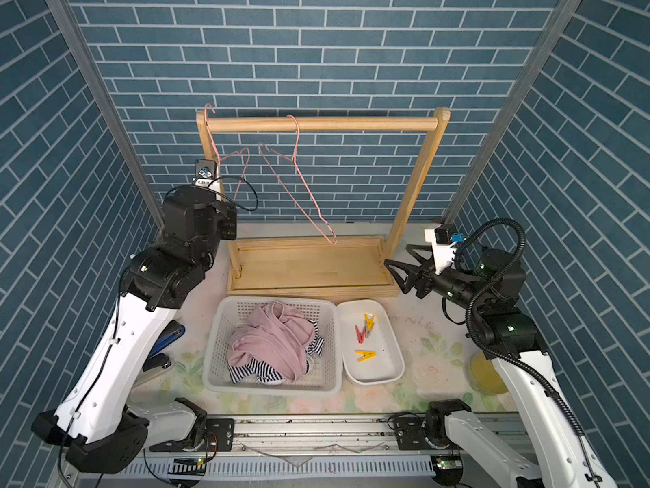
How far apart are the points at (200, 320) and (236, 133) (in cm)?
61.6
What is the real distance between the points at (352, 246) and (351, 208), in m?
0.175
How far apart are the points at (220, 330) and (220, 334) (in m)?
0.009
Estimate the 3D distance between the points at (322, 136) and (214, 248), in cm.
66.5
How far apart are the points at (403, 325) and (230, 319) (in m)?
0.543
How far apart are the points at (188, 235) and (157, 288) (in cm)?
8.1
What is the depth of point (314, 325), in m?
0.896
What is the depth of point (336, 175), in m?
1.101
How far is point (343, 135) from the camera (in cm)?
98.3
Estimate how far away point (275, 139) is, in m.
0.988
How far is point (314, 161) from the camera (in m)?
1.056
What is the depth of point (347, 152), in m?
1.028
